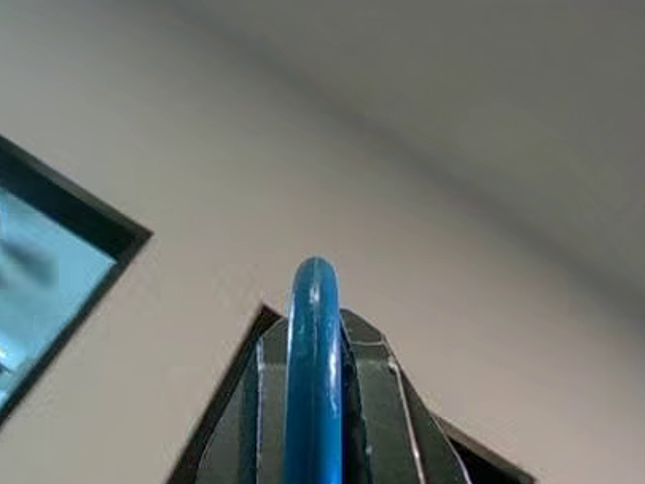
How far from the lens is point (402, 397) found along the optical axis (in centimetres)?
8.7

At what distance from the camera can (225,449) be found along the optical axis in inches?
3.07

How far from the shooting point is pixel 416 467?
0.076 meters

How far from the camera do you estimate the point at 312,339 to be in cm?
8.2

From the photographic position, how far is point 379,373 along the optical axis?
0.089 m

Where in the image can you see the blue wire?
(312, 411)

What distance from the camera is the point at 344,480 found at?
74 mm
